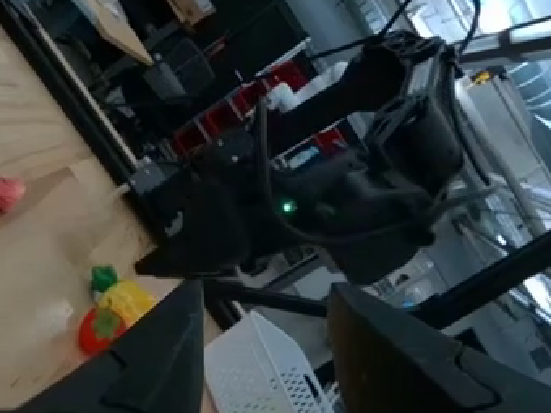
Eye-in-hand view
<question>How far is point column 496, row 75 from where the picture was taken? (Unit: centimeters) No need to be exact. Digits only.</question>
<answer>443</answer>
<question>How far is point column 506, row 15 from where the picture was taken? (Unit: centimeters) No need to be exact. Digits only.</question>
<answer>382</answer>
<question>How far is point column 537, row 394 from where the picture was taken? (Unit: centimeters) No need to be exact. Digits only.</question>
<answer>6</answer>
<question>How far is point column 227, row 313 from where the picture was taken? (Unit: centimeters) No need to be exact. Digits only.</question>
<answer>79</answer>
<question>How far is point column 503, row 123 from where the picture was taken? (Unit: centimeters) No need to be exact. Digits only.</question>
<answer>455</answer>
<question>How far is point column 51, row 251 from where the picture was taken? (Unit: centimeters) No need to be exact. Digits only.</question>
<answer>45</answer>
